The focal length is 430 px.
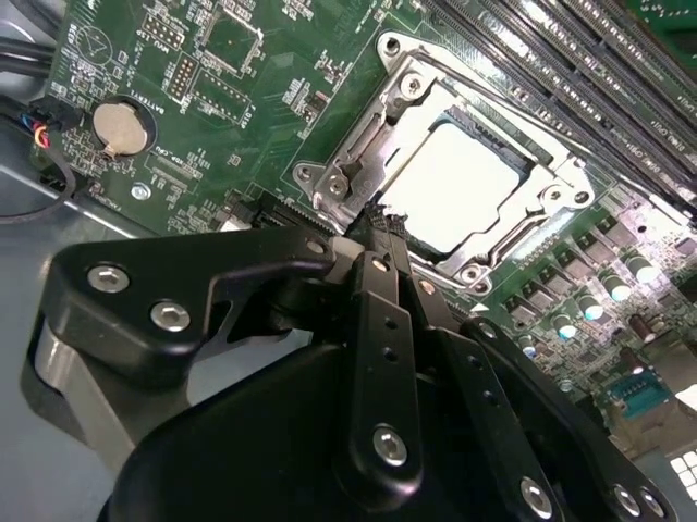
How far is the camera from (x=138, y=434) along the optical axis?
0.204ft

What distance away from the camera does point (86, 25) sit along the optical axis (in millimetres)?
145

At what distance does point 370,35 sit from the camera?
0.142 metres

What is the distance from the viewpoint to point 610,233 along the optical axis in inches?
6.70

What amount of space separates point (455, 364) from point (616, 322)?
155 millimetres

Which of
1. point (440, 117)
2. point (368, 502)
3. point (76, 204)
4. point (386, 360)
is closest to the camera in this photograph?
point (368, 502)

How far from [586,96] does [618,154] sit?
28mm

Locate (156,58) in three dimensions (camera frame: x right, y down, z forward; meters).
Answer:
(-0.066, -0.070, 0.150)

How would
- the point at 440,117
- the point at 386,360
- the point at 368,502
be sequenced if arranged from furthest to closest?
the point at 440,117 > the point at 386,360 > the point at 368,502

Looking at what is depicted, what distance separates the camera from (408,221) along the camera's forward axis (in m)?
0.171

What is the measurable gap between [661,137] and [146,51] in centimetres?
18.4

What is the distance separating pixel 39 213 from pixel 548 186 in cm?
18.7

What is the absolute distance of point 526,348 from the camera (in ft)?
0.671

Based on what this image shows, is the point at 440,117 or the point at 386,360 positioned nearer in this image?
the point at 386,360

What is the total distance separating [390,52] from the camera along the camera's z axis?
144 mm

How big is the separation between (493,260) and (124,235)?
0.157 m

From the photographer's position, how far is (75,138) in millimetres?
168

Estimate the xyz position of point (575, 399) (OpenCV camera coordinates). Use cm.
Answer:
(12.6, 7.7, 23.5)

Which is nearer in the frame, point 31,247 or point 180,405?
point 180,405

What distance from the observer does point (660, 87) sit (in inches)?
5.64

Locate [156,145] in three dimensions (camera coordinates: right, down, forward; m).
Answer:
(-0.074, -0.044, 0.167)

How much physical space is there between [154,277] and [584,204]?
0.159 meters

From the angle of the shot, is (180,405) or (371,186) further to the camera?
(371,186)
